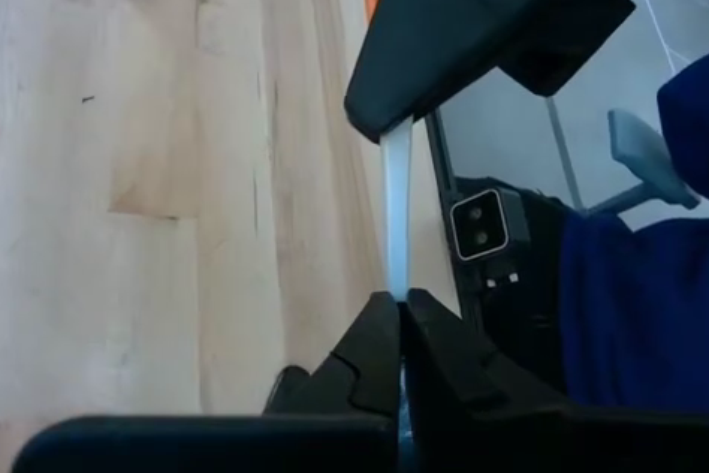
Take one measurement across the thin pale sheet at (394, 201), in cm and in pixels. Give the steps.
Real span: about 3.6 cm
Opposite edges: (393, 295), (396, 126)
Span in pixels = sqrt((396 - 393)^2 + (295 - 126)^2) = 169 px
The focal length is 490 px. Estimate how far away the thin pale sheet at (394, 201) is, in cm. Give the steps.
Depth = focal length * real span / span in pixels = 490 * 3.6 / 169 = 10.4 cm
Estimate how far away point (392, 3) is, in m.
0.10
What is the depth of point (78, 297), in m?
0.22
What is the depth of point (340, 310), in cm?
29.3
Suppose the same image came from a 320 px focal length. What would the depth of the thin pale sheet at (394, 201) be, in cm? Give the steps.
Depth = focal length * real span / span in pixels = 320 * 3.6 / 169 = 6.8 cm
